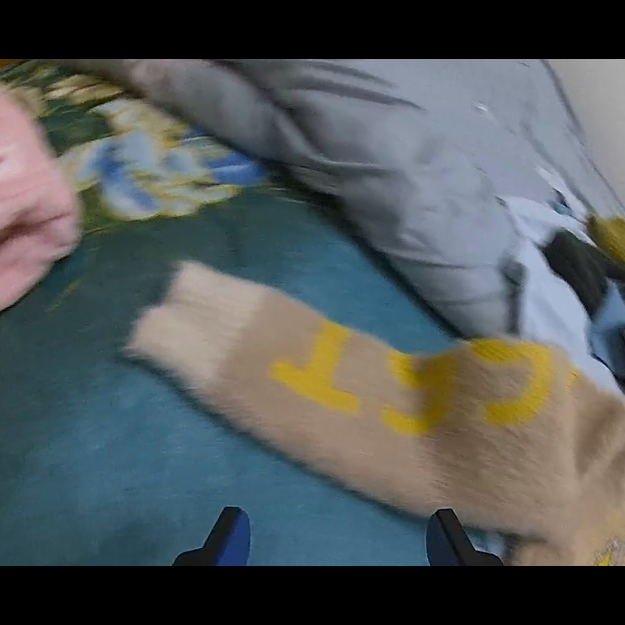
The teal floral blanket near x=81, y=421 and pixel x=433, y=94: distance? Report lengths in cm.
49.2cm
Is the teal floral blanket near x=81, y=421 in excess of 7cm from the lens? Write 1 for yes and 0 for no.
1
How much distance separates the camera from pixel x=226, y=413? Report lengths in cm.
19.8cm
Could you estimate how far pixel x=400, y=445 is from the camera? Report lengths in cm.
20.3cm
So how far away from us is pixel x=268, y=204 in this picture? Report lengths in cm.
30.9cm
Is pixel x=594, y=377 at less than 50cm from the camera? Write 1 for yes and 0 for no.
1
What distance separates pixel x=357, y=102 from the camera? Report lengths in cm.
28.3cm
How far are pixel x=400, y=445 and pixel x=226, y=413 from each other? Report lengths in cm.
9.5cm
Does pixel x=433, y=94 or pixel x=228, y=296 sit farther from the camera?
pixel x=433, y=94
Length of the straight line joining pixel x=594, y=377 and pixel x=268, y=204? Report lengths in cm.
29.4cm
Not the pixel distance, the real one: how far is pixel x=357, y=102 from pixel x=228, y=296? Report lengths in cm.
18.9cm
